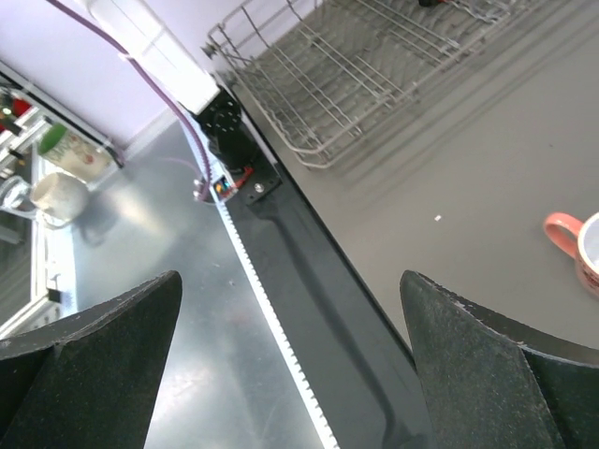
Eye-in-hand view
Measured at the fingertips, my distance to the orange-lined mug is 26.9 cm.
